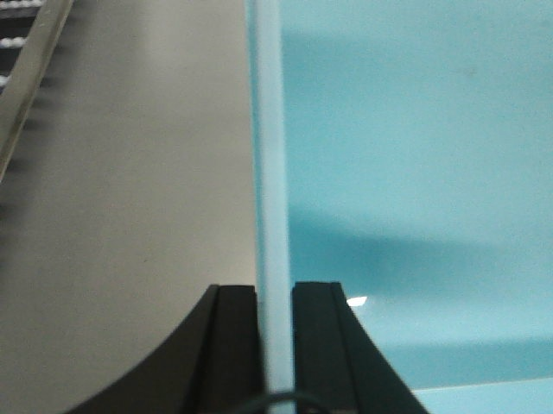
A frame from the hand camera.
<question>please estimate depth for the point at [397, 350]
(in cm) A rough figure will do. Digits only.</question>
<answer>20</answer>
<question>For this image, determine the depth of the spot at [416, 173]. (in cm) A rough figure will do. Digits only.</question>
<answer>19</answer>
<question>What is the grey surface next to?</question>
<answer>The grey surface is next to a light blue object with a pale raised edge.</answer>
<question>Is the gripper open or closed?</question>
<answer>Nearly closed, around the pale blue edge</answer>
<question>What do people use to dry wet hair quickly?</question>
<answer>A hair dryer</answer>
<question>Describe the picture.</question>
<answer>A blurry close-up shows dark gripper fingers on either side of a pale blue edge, with a grey surface on the left and a light blue surface on the right.</answer>
